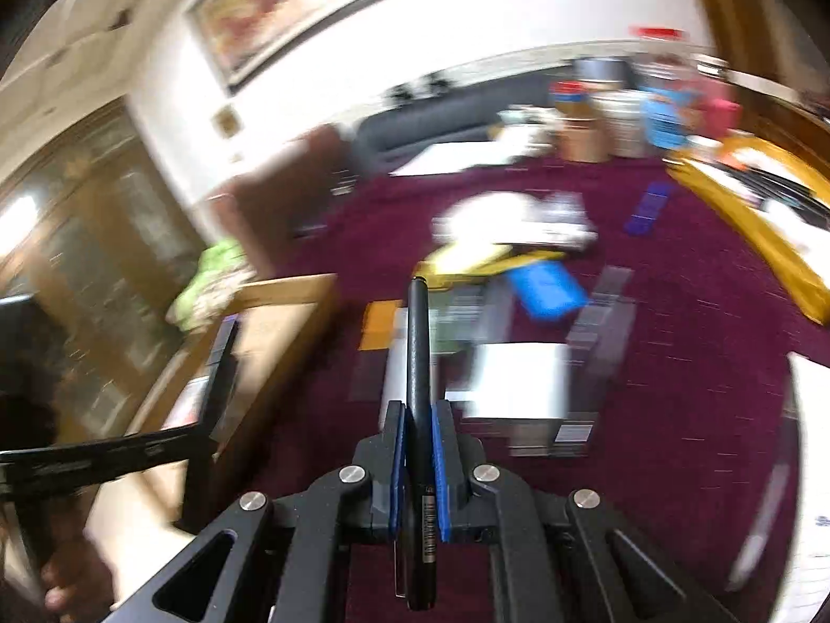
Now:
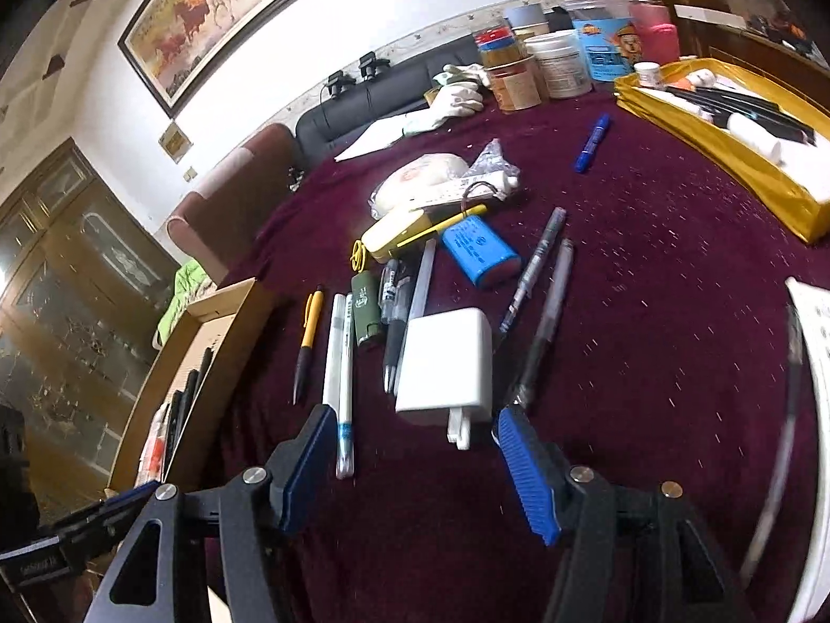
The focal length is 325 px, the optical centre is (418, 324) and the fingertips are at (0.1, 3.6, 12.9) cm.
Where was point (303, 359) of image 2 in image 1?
[360, 362]
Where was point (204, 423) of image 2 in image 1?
[260, 411]
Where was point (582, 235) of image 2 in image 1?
[634, 292]
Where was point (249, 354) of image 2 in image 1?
[306, 348]
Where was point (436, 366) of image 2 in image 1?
[512, 388]
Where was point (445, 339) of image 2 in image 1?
[522, 366]
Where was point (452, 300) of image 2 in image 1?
[516, 331]
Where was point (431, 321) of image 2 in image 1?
[509, 348]
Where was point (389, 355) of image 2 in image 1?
[455, 372]
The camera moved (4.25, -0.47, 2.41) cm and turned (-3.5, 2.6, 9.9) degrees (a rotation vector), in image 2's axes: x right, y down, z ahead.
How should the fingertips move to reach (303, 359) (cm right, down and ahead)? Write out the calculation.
Match in image 1: (360, 362)
Lens distortion: too large to triangulate
Depth by eye: about 24.8 cm
Right of the camera: about -9.3 cm
Down from the camera: about 2.8 cm
From the fingertips = (right, down, depth) - fingertips = (-9.3, 2.8, 24.8) - (0.1, 3.6, 12.9) = (-9.4, -0.8, 11.9) cm
Would the fingertips close on that exact spot? no
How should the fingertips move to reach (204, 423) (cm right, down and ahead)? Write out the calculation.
Match in image 1: (260, 411)
Lens distortion: too large to triangulate
Depth by eye: about 22.8 cm
Right of the camera: about -18.6 cm
Down from the camera: about 8.6 cm
From the fingertips = (right, down, depth) - fingertips = (-18.6, 8.6, 22.8) - (0.1, 3.6, 12.9) = (-18.7, 5.0, 9.9) cm
Would the fingertips close on that exact spot? no
